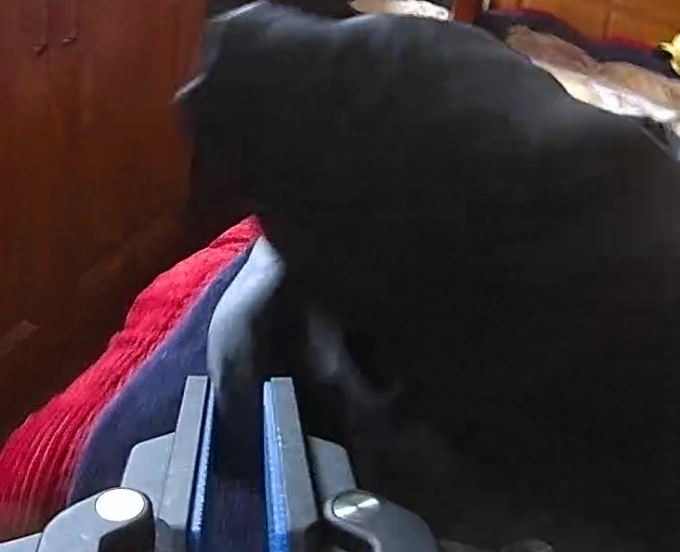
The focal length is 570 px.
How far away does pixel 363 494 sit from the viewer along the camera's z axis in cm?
8.1

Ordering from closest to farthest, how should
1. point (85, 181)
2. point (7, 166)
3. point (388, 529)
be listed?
point (388, 529)
point (7, 166)
point (85, 181)

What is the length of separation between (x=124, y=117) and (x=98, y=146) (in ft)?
0.210

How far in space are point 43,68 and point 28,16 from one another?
0.247 ft

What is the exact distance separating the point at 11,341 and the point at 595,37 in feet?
6.015

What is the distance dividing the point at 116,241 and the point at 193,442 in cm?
87.6

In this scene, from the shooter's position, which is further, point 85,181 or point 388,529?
point 85,181

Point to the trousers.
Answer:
(534, 282)

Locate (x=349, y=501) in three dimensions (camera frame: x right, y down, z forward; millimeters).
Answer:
(2, 33, 80)

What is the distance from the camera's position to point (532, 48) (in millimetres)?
1371

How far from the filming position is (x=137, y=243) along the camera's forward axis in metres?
0.958

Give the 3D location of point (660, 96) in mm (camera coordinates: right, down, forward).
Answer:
(903, -474, 1351)

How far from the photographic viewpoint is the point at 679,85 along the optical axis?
4.714 ft

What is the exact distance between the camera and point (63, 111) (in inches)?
26.46

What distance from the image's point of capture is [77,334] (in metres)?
0.871

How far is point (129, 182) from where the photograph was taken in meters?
0.874

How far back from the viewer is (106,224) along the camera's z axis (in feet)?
2.808
